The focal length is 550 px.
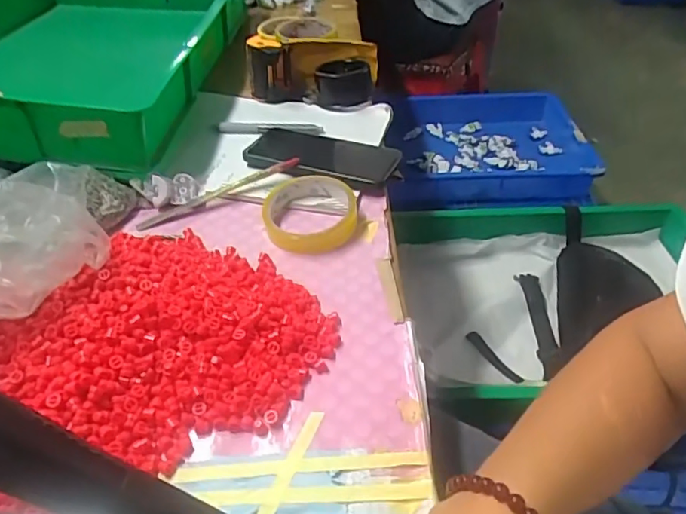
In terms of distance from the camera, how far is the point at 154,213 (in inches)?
23.33

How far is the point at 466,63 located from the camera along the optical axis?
5.266 feet

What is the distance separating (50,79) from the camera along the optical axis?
1.108 metres

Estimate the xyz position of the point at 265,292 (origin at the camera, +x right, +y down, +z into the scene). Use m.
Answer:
(-0.065, 0.030, 0.462)

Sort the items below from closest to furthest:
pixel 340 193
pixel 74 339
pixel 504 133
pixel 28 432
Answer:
1. pixel 28 432
2. pixel 74 339
3. pixel 340 193
4. pixel 504 133

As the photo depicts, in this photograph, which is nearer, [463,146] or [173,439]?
[173,439]

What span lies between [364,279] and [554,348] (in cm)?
43.6

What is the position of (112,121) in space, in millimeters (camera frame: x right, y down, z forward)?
(-244, -144, 585)

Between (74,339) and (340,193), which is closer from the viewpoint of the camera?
(74,339)

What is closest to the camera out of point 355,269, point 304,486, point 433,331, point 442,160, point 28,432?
point 28,432

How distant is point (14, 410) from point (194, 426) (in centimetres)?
13.3

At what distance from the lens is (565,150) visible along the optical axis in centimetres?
135.6

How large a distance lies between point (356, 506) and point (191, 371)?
0.495ft

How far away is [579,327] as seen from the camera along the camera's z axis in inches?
31.88

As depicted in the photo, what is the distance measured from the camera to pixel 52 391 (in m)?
0.377

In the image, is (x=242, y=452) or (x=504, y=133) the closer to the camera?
(x=242, y=452)

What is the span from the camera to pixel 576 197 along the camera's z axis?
1.227 m

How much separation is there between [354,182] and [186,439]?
12.30 inches

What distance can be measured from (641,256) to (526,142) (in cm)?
51.4

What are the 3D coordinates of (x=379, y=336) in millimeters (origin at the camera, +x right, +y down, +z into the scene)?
(29, 64, 441)

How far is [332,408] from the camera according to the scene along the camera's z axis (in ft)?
1.276

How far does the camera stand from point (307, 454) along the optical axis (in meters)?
0.364

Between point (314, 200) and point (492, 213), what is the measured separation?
463 mm
